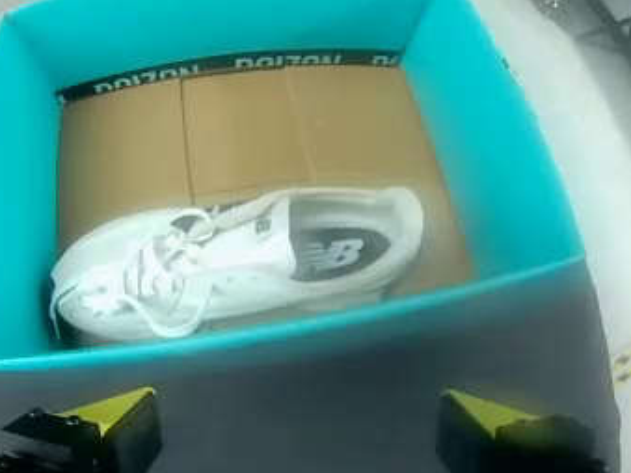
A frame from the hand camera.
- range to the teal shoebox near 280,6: 31.6 centimetres.
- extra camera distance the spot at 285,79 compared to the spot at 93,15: 14.0 centimetres.
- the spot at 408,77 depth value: 42.0 centimetres.
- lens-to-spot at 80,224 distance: 32.2 centimetres.
